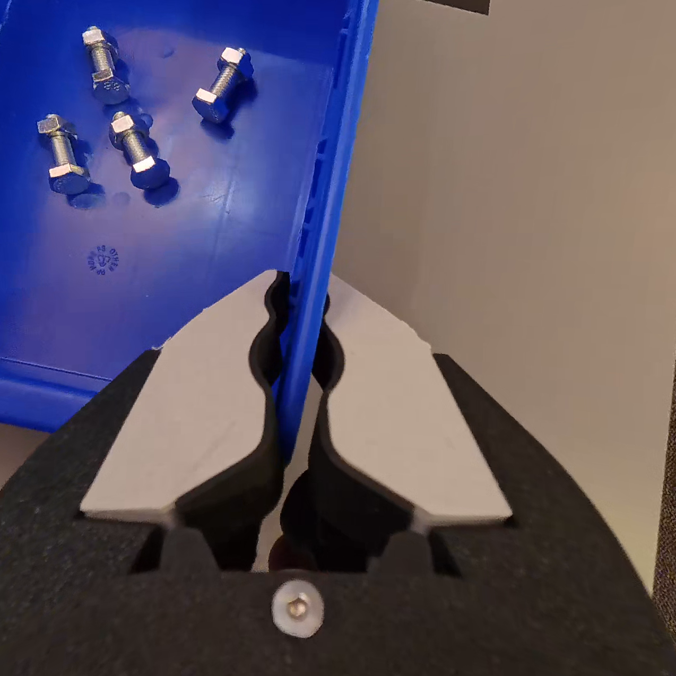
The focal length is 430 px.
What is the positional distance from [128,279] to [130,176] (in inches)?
1.91

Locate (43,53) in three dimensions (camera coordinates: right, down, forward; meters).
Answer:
(-0.154, -0.149, 0.199)

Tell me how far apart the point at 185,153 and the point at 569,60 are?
0.685ft

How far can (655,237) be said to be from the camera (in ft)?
0.731

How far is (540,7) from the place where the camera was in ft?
0.778

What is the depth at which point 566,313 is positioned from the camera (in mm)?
214

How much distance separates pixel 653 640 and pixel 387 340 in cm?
6.1

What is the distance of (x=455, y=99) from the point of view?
225 millimetres

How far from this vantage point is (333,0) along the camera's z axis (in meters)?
0.222

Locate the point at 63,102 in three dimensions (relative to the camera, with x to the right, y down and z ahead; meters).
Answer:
(-0.140, -0.121, 0.197)

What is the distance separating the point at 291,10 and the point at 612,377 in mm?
245

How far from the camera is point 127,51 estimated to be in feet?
0.671

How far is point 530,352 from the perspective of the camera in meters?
0.210

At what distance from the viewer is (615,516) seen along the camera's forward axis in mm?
203

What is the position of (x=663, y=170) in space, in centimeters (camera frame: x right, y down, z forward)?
(16.1, -8.6, 22.9)

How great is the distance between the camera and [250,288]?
112 mm
